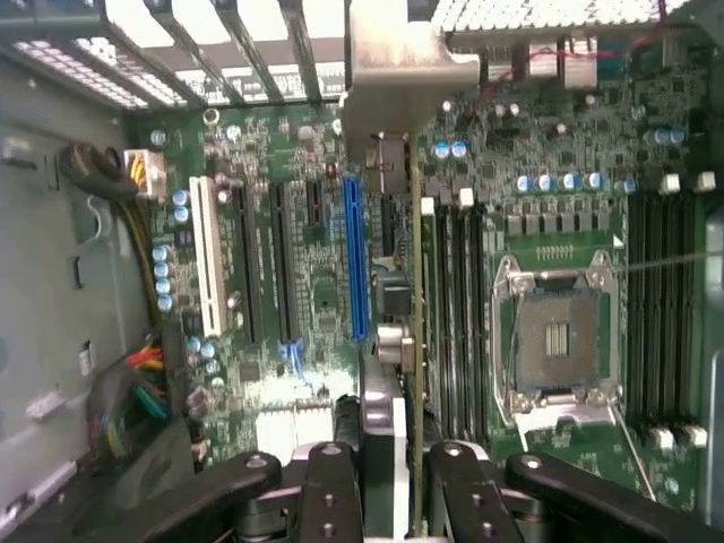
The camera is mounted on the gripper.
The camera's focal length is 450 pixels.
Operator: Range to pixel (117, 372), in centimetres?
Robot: 20.3 cm
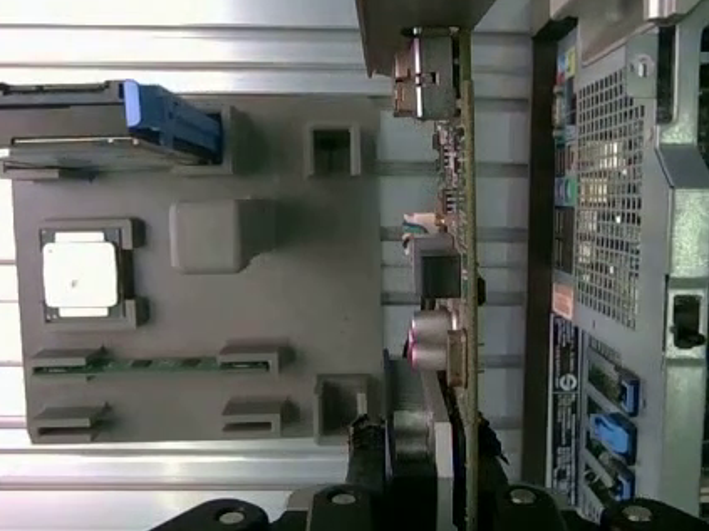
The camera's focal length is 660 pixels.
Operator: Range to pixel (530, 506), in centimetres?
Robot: 10.4 cm
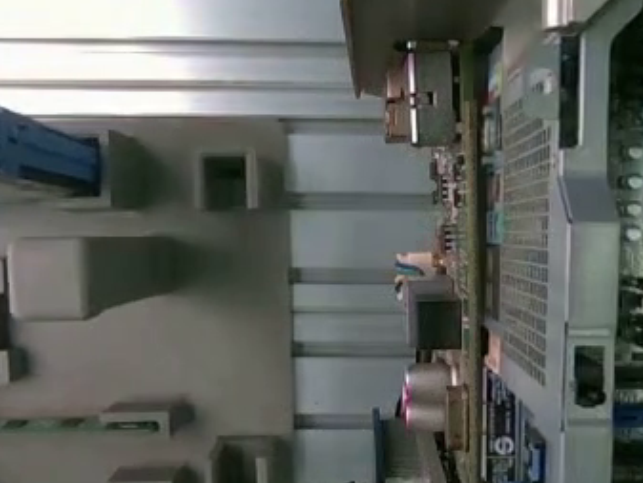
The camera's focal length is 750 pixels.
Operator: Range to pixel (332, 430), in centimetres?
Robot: 40.7 cm
